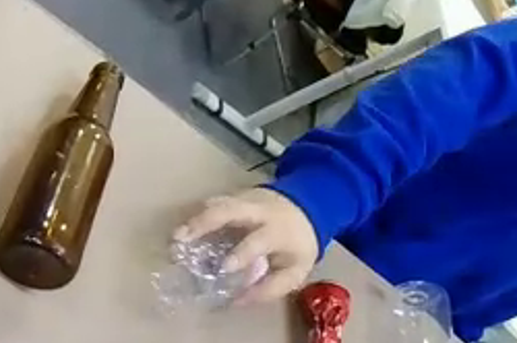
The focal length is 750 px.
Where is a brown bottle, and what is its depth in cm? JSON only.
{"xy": [54, 209], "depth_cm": 45.1}
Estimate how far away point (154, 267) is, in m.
0.585
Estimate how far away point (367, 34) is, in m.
2.761
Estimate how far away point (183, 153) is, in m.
0.661
